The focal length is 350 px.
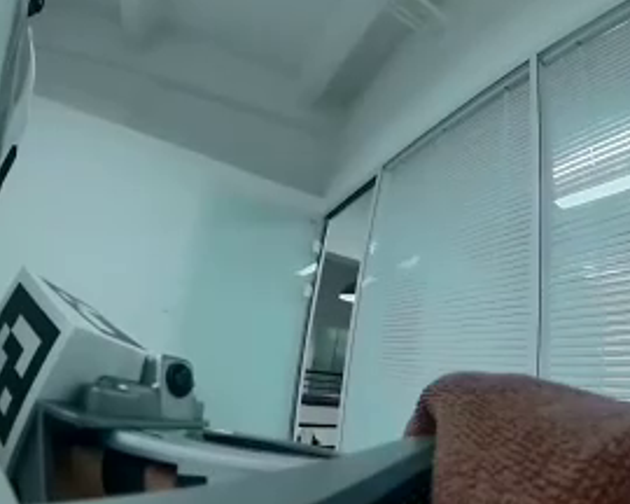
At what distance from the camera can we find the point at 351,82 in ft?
9.212

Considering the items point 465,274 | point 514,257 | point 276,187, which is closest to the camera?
point 514,257

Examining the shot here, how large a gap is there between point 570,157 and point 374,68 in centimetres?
219.3

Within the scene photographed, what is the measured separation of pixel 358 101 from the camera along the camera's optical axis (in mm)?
2843

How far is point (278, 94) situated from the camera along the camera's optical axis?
288.7 centimetres

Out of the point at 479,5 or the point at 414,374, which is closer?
the point at 414,374

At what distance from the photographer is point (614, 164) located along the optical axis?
2.011ft

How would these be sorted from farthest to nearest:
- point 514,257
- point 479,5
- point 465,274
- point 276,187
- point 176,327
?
point 276,187, point 176,327, point 479,5, point 465,274, point 514,257

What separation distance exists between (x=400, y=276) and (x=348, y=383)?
598 mm

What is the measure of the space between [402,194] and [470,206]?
53.1 centimetres

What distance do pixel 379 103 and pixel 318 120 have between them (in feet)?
2.502

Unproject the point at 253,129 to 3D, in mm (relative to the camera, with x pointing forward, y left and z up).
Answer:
(2784, 496, 907)

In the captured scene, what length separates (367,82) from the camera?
9.017ft

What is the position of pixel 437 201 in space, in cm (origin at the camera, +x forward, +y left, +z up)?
(132.9, -46.5, 20.4)

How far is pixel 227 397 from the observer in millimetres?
2385

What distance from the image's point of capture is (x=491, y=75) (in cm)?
115.5

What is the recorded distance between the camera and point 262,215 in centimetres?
268.1

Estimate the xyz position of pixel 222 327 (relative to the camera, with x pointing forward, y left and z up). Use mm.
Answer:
(2476, 622, -488)

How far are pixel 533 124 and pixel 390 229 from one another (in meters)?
0.852

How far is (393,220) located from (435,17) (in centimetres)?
131.8

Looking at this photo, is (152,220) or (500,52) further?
(152,220)

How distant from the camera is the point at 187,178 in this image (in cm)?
259.2
